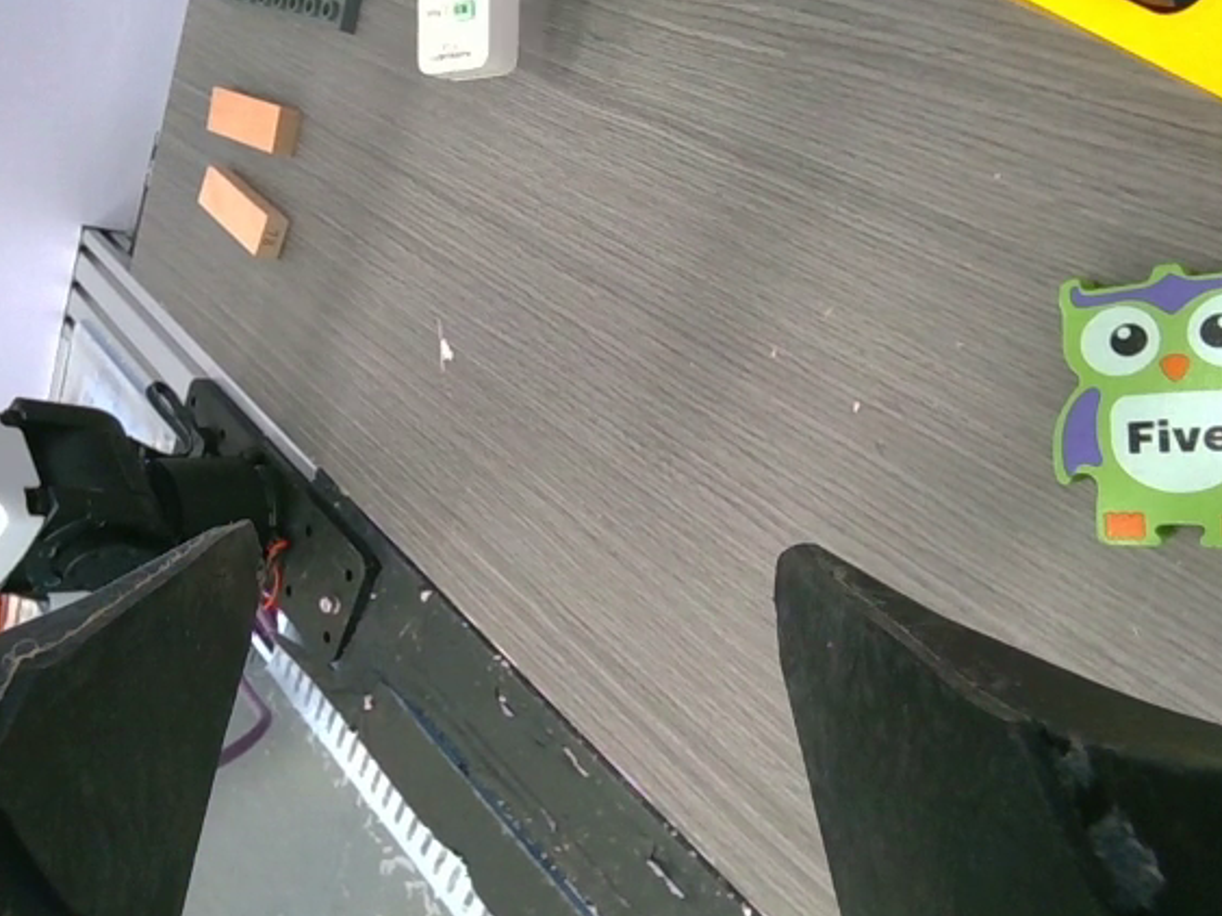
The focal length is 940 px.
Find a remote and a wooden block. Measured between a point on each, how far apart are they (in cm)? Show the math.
Remote: at (469, 64), depth ≈ 34.7 cm
Wooden block: at (235, 200), depth ≈ 52.6 cm
Difference across the image ≈ 14.3 cm
Depth difference = 52.6 − 34.7 = 17.9 cm
Total distance = √(difference across the image² + depth difference²) = √(14.3² + 17.9²) = 22.9 cm
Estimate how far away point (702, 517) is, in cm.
34.1
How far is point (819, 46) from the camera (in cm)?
30.4
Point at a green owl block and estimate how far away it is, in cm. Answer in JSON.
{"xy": [1186, 422], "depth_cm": 22.5}
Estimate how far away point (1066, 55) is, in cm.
25.6
